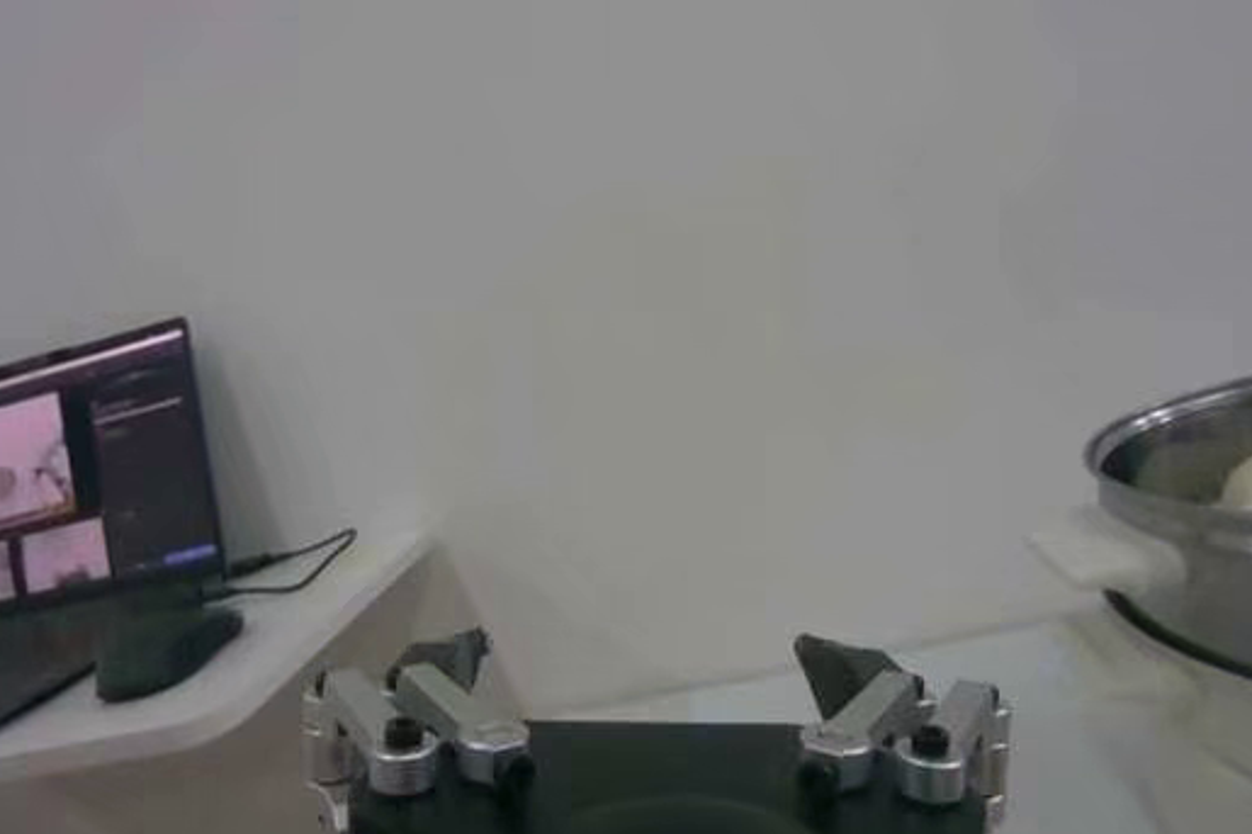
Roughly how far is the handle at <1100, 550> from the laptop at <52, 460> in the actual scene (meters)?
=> 0.89 m
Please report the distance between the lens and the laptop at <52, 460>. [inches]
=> 31 in
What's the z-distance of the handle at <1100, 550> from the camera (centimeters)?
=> 37 cm
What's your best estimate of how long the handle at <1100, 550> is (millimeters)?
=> 66 mm
